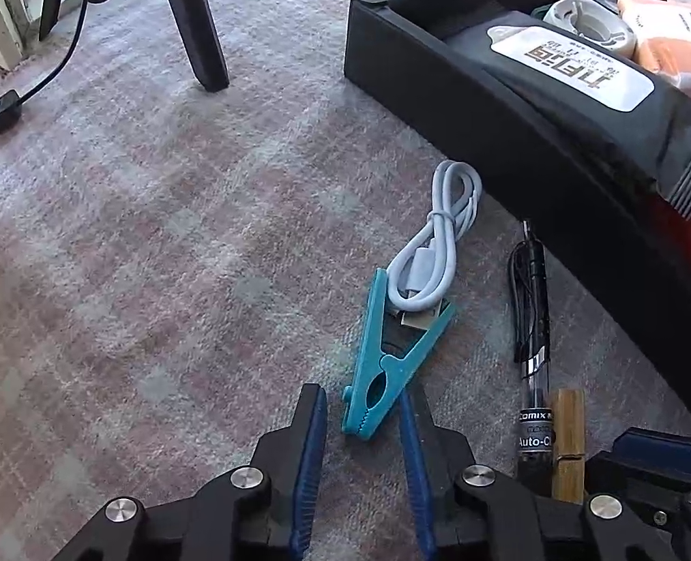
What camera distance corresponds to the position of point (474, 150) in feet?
0.517

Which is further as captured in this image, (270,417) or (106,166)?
(106,166)

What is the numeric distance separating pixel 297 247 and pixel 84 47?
20.0cm

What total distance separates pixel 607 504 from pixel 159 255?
15.4 cm

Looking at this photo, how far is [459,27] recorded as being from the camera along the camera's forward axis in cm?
16.8

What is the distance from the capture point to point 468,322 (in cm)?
14.4

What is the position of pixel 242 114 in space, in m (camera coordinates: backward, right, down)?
(-0.174, -0.047, -0.075)

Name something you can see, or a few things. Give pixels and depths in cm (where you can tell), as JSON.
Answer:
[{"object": "teal clip", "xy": [395, 353], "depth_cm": 12.8}, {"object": "coiled white cable", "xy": [439, 240]}]

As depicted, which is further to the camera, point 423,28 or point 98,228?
point 423,28

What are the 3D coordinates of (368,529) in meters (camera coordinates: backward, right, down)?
(-0.114, 0.006, 0.077)

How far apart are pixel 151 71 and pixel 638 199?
0.744ft

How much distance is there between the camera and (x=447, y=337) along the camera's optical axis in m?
0.142

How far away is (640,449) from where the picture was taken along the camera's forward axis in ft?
0.363

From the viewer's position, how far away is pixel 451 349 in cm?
14.0

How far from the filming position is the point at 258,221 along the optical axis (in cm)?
15.1

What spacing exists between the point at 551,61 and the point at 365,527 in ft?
0.613

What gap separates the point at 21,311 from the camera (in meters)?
0.129

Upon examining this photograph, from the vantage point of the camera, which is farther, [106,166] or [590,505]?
[106,166]
